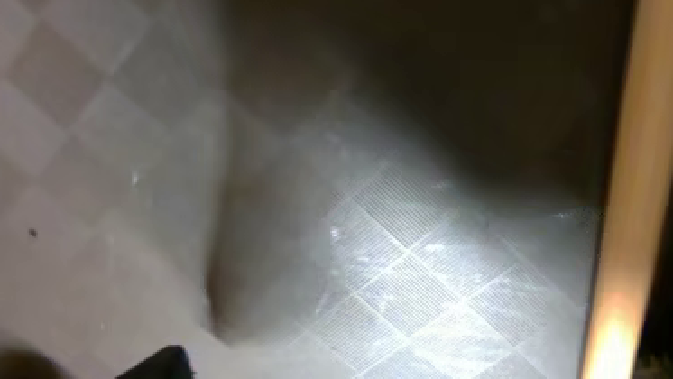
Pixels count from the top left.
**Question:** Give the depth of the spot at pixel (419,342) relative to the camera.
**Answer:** 10.0 cm

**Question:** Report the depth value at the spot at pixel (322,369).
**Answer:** 10.8 cm

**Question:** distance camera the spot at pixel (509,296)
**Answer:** 9.2 cm

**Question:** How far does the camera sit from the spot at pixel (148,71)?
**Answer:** 8.9 cm

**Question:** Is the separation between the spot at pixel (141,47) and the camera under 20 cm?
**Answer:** yes

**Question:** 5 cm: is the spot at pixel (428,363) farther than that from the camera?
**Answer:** yes

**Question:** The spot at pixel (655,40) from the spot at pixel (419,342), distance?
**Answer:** 6.1 cm

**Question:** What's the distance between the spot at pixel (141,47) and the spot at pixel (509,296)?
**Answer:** 6.8 cm

